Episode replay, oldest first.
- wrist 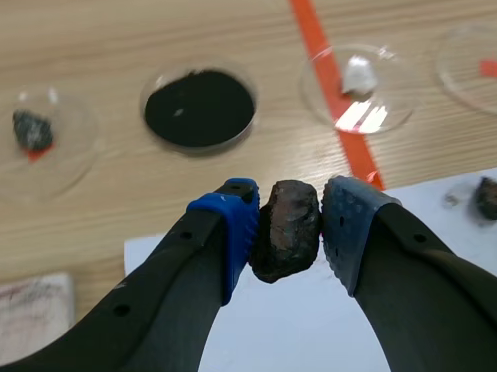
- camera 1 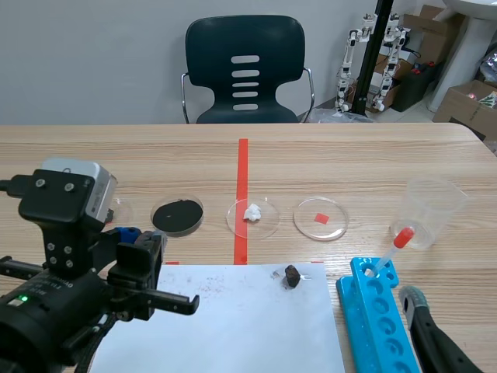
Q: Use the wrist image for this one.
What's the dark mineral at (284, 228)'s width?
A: About 2.1 cm
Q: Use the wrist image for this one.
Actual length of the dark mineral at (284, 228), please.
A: About 3.6 cm
